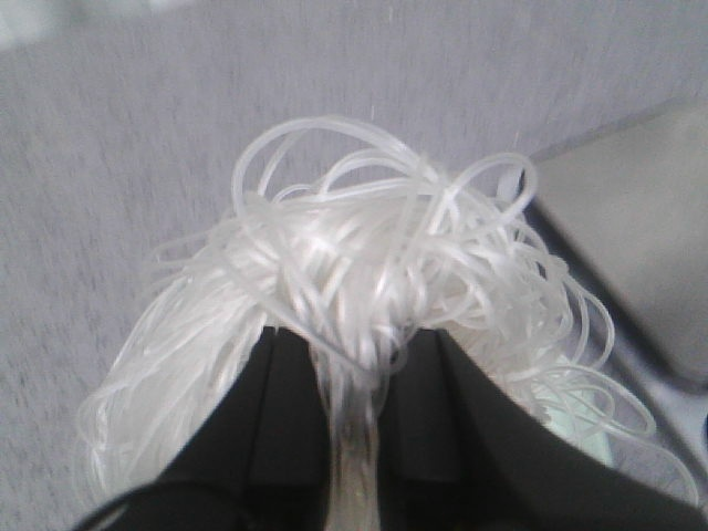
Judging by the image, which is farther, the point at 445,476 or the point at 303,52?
the point at 303,52

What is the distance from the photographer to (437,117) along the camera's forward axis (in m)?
0.407

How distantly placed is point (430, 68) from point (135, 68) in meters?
0.243

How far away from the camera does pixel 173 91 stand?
1.416 feet

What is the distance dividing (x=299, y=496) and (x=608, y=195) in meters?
0.284

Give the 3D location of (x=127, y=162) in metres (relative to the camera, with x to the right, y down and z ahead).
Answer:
(-0.159, -0.055, 0.383)

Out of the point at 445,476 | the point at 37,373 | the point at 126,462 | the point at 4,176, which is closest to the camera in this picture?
the point at 445,476

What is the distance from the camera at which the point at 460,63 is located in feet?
1.467

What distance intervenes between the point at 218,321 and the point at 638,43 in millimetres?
457

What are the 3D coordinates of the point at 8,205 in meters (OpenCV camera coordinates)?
(-0.228, -0.024, 0.360)

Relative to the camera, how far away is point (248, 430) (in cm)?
8.0

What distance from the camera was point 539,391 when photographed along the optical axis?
198mm

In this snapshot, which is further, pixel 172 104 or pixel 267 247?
pixel 172 104

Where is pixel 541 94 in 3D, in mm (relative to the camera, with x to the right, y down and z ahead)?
(144, -113, 420)

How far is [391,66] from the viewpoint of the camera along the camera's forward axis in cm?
44.7

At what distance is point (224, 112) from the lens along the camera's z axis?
1.362 ft

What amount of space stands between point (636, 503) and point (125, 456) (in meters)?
0.176

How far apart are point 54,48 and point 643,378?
0.501 metres

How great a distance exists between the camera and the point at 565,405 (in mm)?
241

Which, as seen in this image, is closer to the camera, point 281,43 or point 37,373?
point 37,373

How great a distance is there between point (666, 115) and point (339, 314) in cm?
38.6

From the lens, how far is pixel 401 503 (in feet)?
0.257

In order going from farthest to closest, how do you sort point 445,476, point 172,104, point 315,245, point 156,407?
point 172,104, point 156,407, point 315,245, point 445,476
